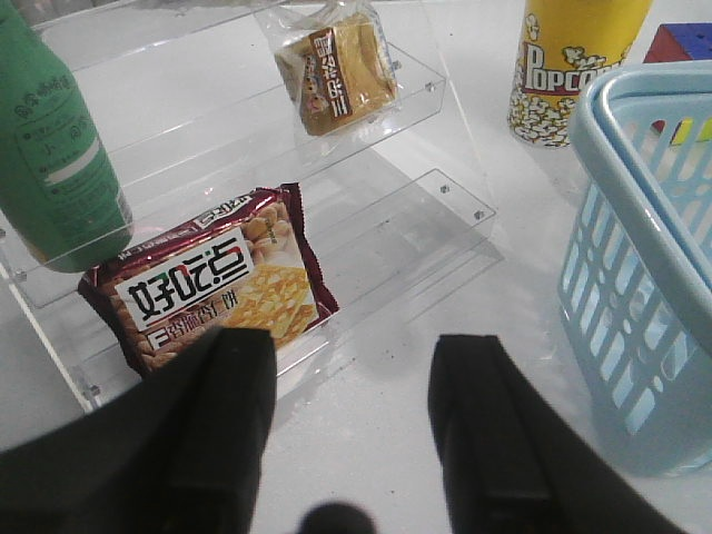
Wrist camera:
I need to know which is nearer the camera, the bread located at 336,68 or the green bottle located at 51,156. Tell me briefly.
Looks like the green bottle.
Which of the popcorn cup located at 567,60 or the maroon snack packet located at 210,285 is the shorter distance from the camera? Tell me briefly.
The maroon snack packet.
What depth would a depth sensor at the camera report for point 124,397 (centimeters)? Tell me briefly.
Approximately 8.5 centimeters.
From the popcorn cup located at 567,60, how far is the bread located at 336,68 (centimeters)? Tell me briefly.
I'd say 24.5 centimeters.
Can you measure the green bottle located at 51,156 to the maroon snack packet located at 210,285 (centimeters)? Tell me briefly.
Roughly 11.5 centimeters.
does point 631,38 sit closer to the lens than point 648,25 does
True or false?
true
